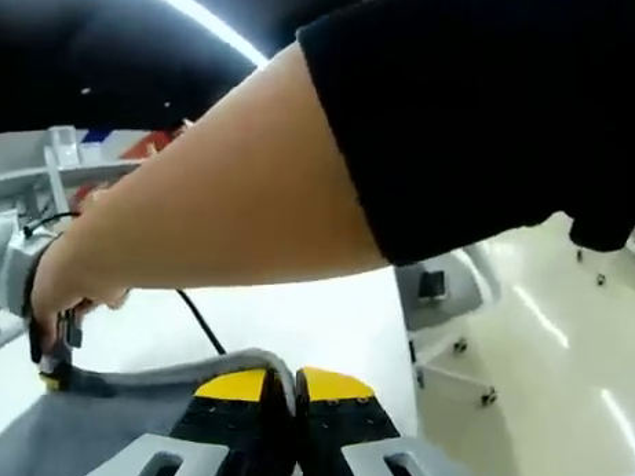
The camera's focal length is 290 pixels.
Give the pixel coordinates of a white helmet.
I can't see the white helmet here.
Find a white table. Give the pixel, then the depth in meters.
(302, 325), 0.26 m
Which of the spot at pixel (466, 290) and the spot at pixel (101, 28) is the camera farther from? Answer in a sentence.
The spot at pixel (101, 28), it's more distant.
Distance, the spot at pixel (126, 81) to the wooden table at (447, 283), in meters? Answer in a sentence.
I don't see a wooden table.
